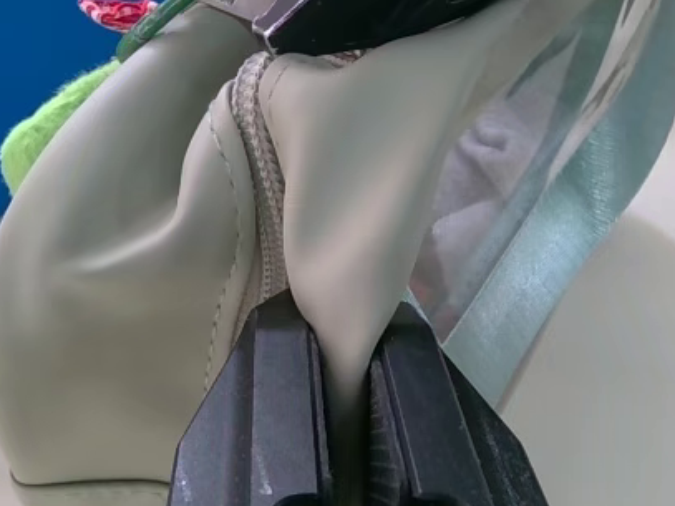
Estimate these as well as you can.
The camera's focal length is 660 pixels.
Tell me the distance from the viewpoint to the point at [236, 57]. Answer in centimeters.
approximately 10.8 centimeters
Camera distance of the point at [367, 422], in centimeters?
approximately 7.6 centimeters
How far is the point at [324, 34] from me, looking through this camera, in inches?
approximately 3.7 inches
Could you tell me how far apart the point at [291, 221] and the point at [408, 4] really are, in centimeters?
approximately 3.4 centimeters
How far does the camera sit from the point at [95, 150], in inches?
approximately 3.9 inches
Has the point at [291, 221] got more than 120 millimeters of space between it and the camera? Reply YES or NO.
NO
